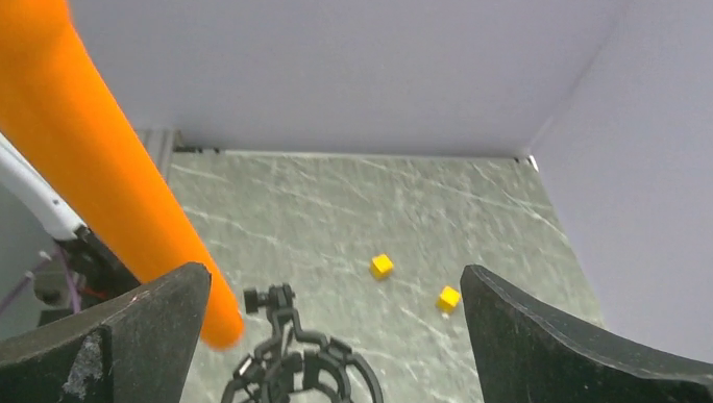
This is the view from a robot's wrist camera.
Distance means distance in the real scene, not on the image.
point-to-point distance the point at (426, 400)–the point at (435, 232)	28 cm.
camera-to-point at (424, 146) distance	93 cm.
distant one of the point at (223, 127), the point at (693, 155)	The point at (223, 127).
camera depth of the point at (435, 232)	78 cm.
